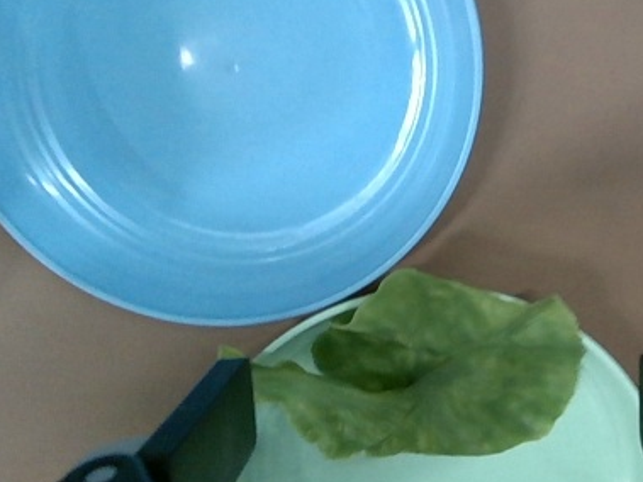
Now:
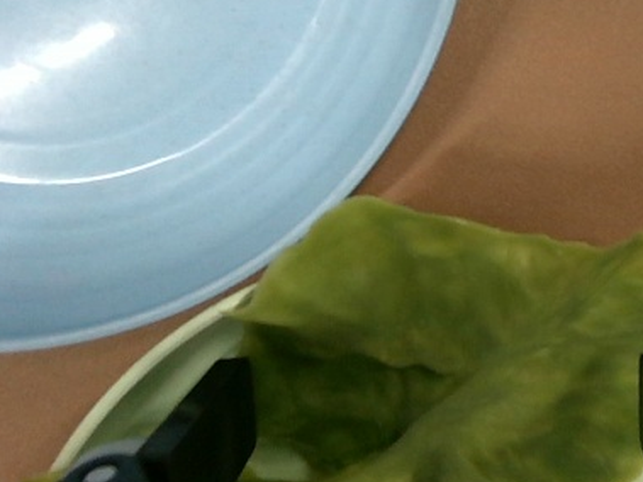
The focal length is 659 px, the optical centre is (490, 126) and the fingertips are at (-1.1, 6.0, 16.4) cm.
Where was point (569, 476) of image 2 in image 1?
[505, 427]
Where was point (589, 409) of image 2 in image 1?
[522, 390]
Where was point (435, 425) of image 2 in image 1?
[432, 382]
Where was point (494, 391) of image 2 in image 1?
[467, 368]
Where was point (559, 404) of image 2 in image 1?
[503, 383]
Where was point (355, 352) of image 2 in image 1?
[393, 340]
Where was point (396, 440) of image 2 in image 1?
[409, 385]
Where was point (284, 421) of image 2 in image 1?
[348, 370]
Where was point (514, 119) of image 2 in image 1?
[493, 219]
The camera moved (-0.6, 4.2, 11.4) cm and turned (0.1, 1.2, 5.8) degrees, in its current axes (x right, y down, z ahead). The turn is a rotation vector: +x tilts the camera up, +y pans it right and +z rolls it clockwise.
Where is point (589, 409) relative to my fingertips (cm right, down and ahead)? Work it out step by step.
In image 1: (522, 390)
Lens distortion: small
With the camera's turn undone = (522, 390) rotated by (-0.1, -1.2, -5.8) degrees = (535, 387)
Parallax in x = 535 - 589 = -54 px
Pixels from centre = 535 - 490 = 45 px
Depth = (focal length * move right - pixels from centre * move ahead) / parallax = (659 * (-0.6) - 45 * 11.4) / (-54) = (-395.4 - 513) / (-54) = -908.4 / (-54) = 16.8 cm
Right of the camera = (x - centre x) * depth / focal length = (589 - 490) * 16.8 / 659 = 2.5 cm
Down from the camera = (y - centre y) * depth / focal length = (409 - 126) * 16.8 / 659 = 7.2 cm
From the fingertips = (right, down, depth) - fingertips = (2.5, 7.2, 16.8) - (-1.1, 6.0, 16.4) = (3.6, 1.2, 0.4) cm
Between the fingers? maybe
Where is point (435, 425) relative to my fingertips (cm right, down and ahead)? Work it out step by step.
In image 1: (432, 382)
Lens distortion: small, but the point shifts too little to triangulate reliably
Depth by eye ~ 15.2 cm
Right of the camera = (x - centre x) * depth / focal length = (435 - 490) * 15.2 / 659 = -1.3 cm
Down from the camera = (y - centre y) * depth / focal length = (425 - 126) * 15.2 / 659 = 6.9 cm
From the fingertips = (right, down, depth) - fingertips = (-1.3, 6.9, 15.2) - (-1.1, 6.0, 16.4) = (-0.2, 0.9, -1.2) cm
Between the fingers? yes
